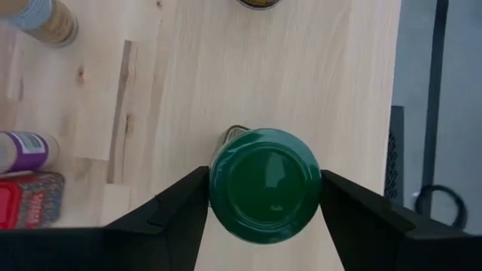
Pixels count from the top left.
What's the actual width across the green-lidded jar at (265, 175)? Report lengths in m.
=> The green-lidded jar at (265, 175): about 0.043 m.
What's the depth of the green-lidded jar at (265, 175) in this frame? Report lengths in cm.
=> Roughly 9.3 cm from the viewpoint.
